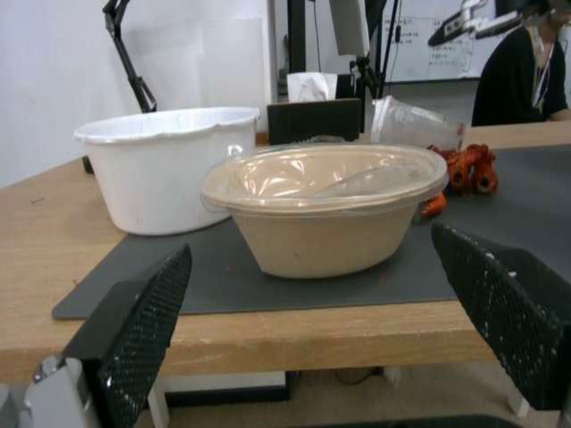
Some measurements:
Q: For this image, determine the depth of the beige bowl near 324,208. Answer in a sentence.
A: I'd estimate 17.9cm.
Q: From the camera, how far is the spot at pixel 143,317? Answer in a sentence.
A: The camera is 8.1cm from the spot at pixel 143,317.
Q: Which of the spot at pixel 241,176 and the spot at pixel 175,101 is at the greater distance from the camera? Answer in a sentence.
A: That would be the spot at pixel 175,101.
Q: Judge whether the spot at pixel 483,223 lies more than 54cm away from the camera.
A: No
